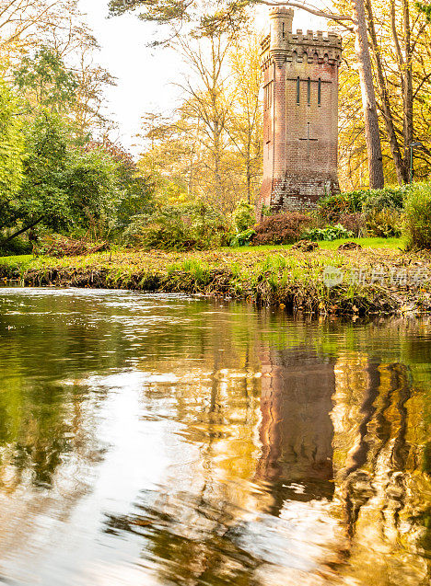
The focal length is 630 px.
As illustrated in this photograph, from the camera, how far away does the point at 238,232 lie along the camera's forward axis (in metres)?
22.9

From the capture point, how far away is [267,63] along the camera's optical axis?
2739 centimetres

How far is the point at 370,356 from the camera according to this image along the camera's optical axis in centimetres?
537

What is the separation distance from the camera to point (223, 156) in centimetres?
3792

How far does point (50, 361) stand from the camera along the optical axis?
509 cm

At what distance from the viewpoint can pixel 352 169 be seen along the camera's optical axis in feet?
127

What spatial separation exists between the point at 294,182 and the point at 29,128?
12.2m

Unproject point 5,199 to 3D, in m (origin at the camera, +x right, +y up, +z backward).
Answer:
(-8.71, 3.91, -26.20)

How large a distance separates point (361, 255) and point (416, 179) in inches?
864

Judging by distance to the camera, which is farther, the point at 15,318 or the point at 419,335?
the point at 15,318

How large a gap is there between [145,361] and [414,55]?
3047cm

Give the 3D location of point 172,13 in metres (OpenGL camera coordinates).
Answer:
(-1.54, 10.08, -22.57)

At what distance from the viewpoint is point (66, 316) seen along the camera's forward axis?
878cm

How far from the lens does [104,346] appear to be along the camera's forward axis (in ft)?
19.6

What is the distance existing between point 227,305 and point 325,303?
1.79m

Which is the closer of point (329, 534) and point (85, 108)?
point (329, 534)

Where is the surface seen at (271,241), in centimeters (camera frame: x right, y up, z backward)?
(180, 166, -2043)

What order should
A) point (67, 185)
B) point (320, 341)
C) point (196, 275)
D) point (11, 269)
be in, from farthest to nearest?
1. point (67, 185)
2. point (11, 269)
3. point (196, 275)
4. point (320, 341)

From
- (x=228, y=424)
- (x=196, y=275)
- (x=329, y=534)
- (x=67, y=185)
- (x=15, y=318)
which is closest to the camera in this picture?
(x=329, y=534)

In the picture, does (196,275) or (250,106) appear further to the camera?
(250,106)

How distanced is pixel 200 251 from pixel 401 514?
1738 centimetres

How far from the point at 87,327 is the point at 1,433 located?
4.57m

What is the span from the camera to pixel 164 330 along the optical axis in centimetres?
713
